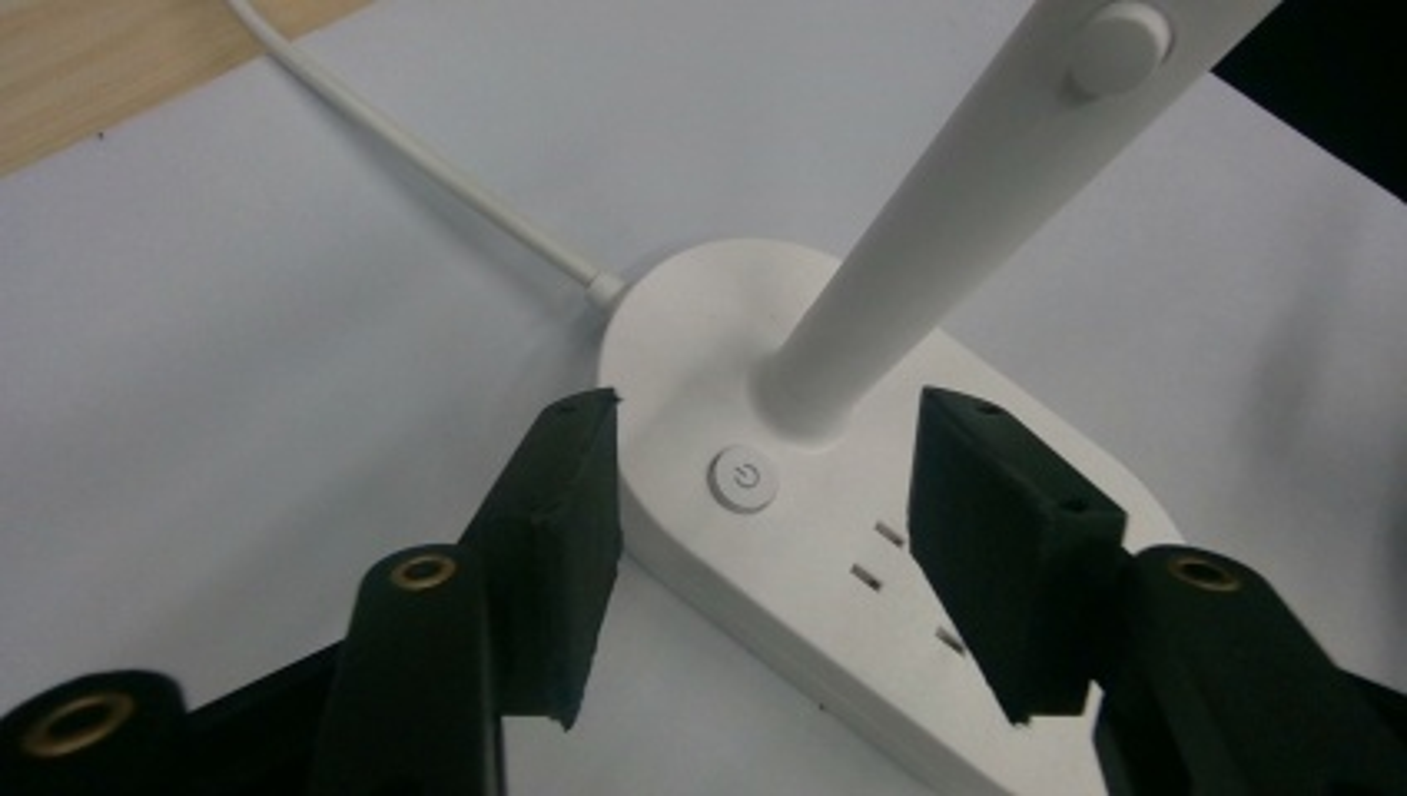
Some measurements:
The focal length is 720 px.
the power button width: 16 mm
